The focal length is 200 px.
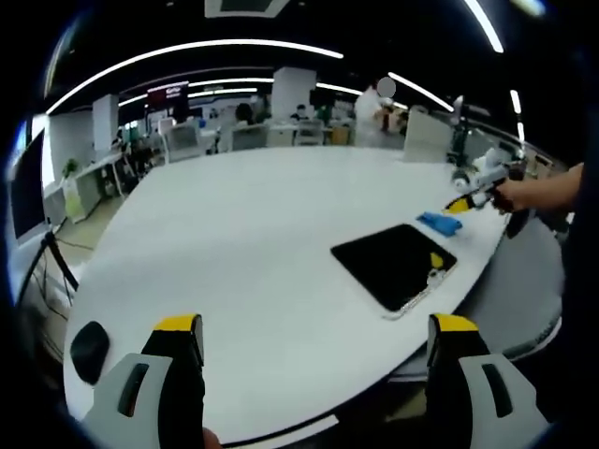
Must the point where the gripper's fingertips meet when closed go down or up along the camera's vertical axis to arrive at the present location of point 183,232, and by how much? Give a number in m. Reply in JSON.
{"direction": "up", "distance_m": 0.041}

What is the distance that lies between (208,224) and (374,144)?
1761 mm

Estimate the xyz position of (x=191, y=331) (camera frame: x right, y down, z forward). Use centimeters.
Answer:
(-6.0, 5.3, 7.8)

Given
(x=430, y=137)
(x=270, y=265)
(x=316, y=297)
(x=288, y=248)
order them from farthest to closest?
(x=430, y=137) → (x=288, y=248) → (x=270, y=265) → (x=316, y=297)

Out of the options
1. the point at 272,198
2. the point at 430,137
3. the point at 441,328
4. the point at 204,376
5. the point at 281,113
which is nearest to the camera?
the point at 441,328

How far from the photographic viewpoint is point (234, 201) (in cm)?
49.1

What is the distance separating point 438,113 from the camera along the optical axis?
3742 mm

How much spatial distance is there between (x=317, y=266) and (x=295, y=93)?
452.1 centimetres

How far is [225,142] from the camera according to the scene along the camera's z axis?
1.852 metres

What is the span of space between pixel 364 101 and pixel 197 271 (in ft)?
6.513

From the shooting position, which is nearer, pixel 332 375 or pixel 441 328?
pixel 441 328

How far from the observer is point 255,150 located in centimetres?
109.7

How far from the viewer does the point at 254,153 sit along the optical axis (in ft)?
3.306

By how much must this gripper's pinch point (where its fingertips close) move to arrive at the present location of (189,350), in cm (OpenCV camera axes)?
(-5.1, 0.5, -5.9)

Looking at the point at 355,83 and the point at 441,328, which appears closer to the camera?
the point at 441,328

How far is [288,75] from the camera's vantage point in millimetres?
3383

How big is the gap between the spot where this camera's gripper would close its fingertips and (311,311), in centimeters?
12.7

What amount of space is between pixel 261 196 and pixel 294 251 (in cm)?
24.4

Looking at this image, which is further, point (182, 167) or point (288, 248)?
point (182, 167)

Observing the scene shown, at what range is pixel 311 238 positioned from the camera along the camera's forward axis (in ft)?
1.232

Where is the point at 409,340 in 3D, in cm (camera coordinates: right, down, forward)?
(12.7, 14.2, 19.6)

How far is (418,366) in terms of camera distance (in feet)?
0.540

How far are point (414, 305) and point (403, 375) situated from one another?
4.32 inches

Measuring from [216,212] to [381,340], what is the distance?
0.426 m

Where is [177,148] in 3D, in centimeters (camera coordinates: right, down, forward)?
(-140.3, -85.2, 166.1)

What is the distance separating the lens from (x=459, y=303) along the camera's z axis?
0.776 feet

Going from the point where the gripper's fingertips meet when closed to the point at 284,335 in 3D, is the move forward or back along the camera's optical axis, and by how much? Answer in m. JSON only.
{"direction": "forward", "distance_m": 0.082}
